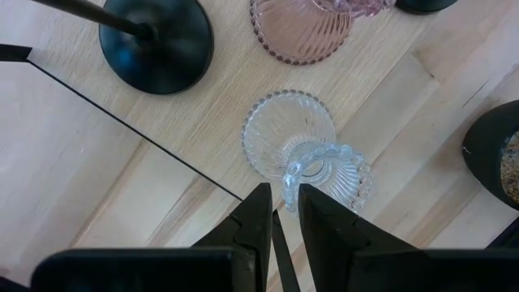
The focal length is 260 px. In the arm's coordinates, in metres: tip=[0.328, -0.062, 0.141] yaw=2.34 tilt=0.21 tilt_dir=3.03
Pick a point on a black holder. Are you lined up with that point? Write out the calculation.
Black holder: at (156, 32)
Where the gripper would land: (252, 141)
Error right in the picture ≈ -0.067 m
Error up in the picture ≈ 0.080 m
Picture right, in the arm's axes = (cos(yaw), sin(yaw)) = (cos(2.34), sin(2.34)) = (-0.696, 0.718)
Picture up, in the arm's axes = (-sin(yaw), cos(yaw)) = (-0.718, -0.696)
Move = error right × picture right + error up × picture up = -0.067 × (-0.696, 0.718) + 0.080 × (-0.718, -0.696) = (-0.011, -0.104) m
Target = tip + move = (0.328, -0.062) + (-0.011, -0.104) = (0.317, -0.166) m
Length of the move = √((-0.011)² + (-0.104)²) = 0.105 m
Lined up (within 0.02 m)? 0.105 ≥ 0.02, so no
